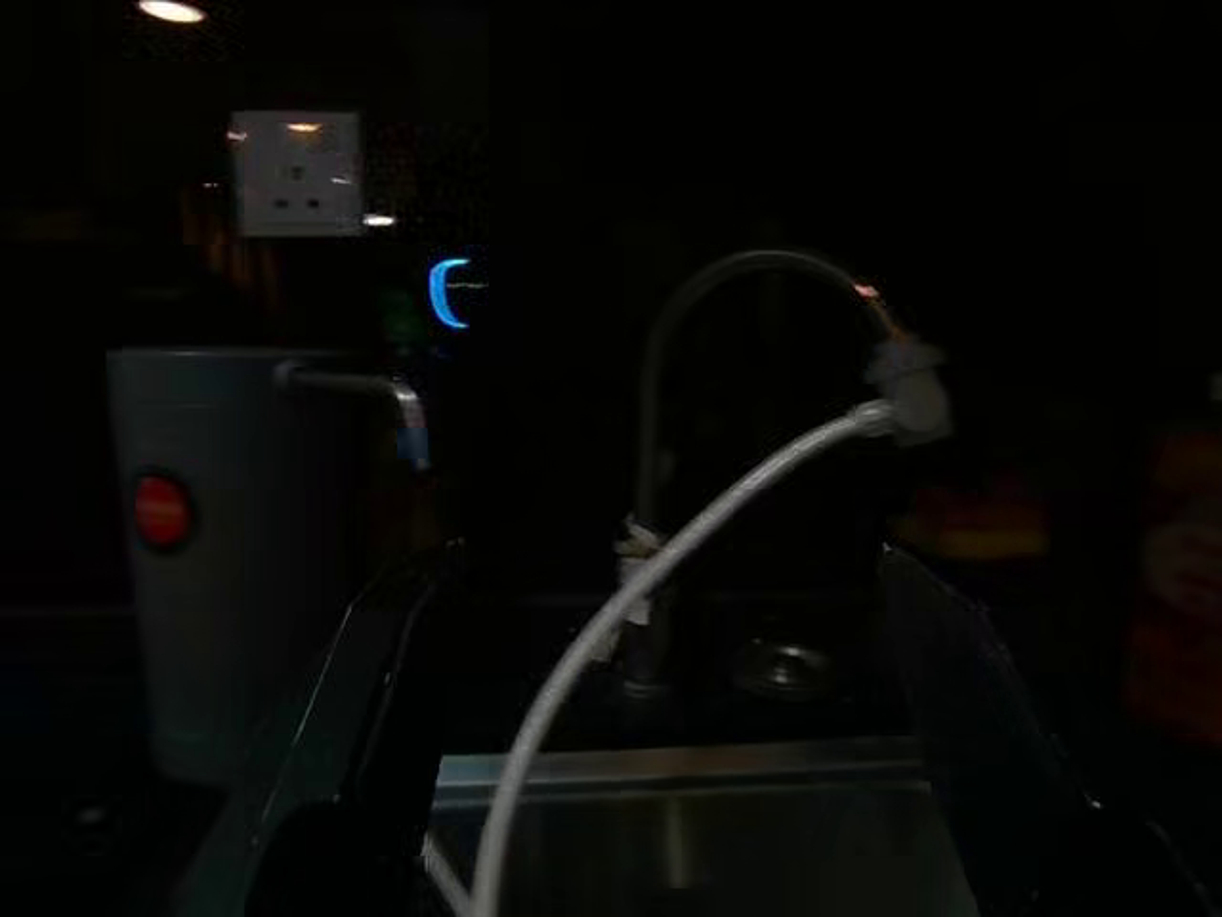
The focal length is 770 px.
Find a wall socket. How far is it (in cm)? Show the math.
Pixel: (294, 157)
Edge pixels: (235, 173), (359, 173)
Apparent span = 359 - 235 = 124 px
True span ~ 8.2 cm
Depth = focal length * true span / apparent span = 770 * 8.2 / 124 = 50.9 cm
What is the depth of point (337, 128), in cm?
51.7
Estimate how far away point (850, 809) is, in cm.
47.4
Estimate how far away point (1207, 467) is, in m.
0.458
